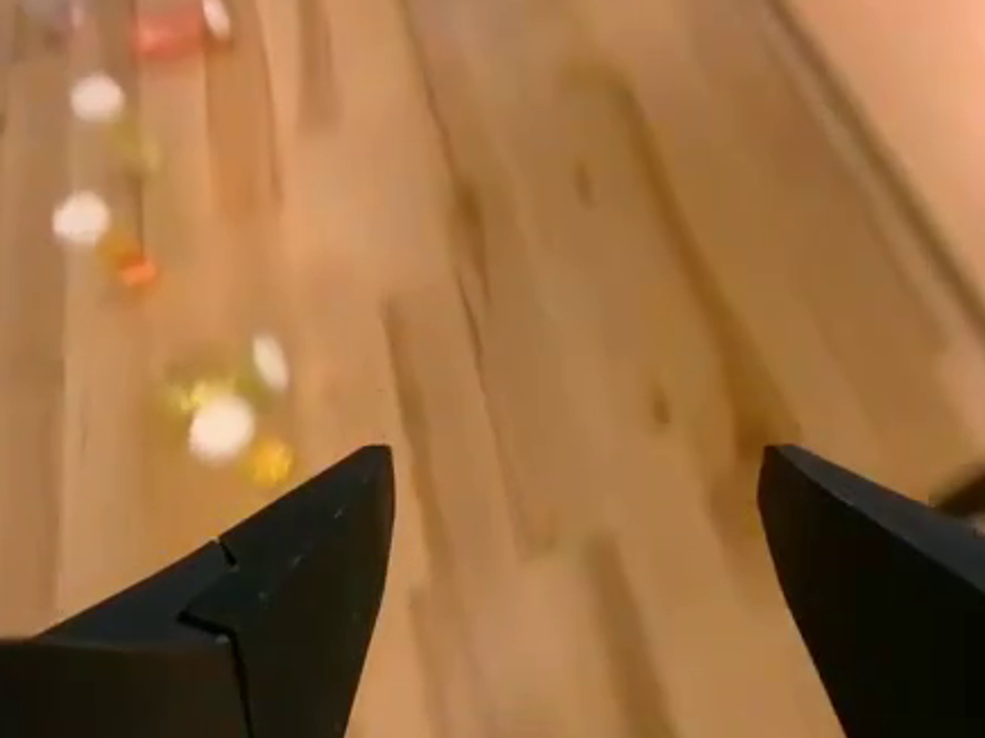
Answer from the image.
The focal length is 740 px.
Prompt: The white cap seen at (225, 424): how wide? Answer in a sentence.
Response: In reality, the white cap seen at (225, 424) is 34 mm wide.

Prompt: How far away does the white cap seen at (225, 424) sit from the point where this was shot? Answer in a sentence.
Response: Measured from the camera, the white cap seen at (225, 424) is 380 mm away.

